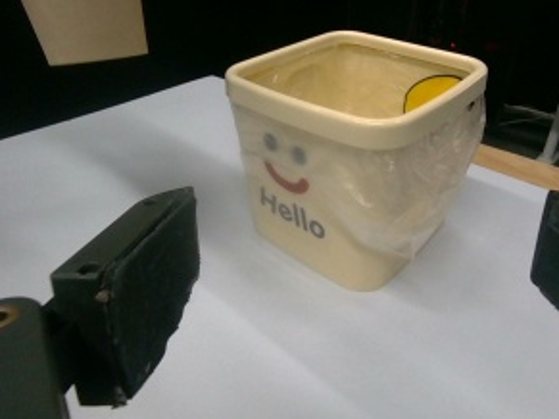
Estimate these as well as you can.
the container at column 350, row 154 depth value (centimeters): 25
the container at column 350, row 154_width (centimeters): 17
